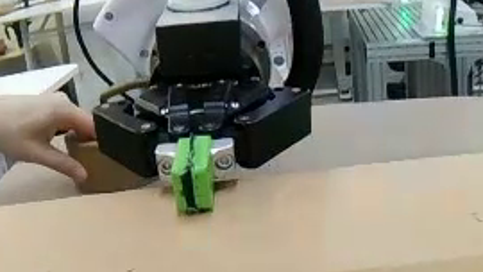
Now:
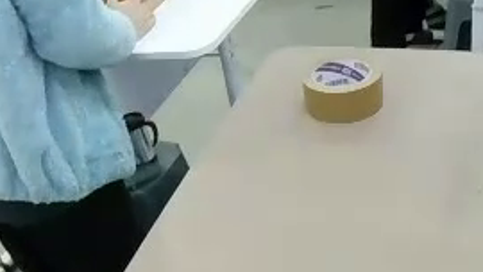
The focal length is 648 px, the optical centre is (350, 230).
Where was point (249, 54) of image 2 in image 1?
hidden
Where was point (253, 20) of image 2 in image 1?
hidden
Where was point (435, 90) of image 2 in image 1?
hidden
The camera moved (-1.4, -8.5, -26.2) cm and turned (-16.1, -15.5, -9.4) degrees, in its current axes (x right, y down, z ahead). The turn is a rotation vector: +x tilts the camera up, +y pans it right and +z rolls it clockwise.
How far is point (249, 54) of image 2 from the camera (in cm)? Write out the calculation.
Match in image 1: hidden, so can't triangulate
Depth by eye ≈ 303.7 cm
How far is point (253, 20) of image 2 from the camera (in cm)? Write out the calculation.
Match in image 1: hidden, so can't triangulate
Depth by eye ≈ 334.9 cm
